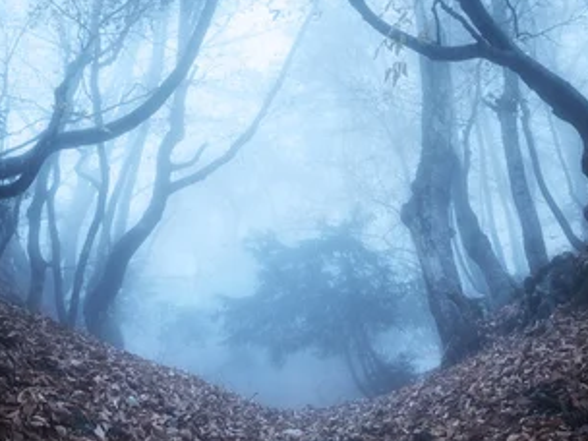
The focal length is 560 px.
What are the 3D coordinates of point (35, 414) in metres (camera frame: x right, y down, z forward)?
(-2.47, 1.85, 5.43)

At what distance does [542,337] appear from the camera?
28.6ft

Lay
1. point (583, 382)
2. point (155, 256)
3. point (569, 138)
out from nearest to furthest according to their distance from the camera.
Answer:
point (583, 382), point (569, 138), point (155, 256)

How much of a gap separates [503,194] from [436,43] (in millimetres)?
30055

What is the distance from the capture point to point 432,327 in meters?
25.5

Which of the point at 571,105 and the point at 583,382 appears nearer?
the point at 583,382

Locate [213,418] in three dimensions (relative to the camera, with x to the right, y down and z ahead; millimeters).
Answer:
(-1216, 3023, 8614)

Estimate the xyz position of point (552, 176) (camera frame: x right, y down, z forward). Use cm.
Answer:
(2923, -498, 6185)

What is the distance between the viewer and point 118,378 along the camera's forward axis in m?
8.22

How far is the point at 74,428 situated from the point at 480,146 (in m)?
29.1

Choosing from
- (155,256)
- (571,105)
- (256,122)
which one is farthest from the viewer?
(155,256)

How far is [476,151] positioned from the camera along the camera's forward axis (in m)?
36.6

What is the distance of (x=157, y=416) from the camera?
7.37m

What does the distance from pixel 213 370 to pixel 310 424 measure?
96.7ft

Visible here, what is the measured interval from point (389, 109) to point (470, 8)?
2256cm

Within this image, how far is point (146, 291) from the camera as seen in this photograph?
37.3 metres

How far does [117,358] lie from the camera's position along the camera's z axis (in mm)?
9834

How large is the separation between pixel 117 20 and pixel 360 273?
43.3 ft

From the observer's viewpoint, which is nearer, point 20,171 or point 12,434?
point 12,434

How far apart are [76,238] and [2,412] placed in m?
24.6

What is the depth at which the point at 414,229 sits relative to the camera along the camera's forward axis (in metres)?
14.4

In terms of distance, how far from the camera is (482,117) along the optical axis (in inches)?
1269
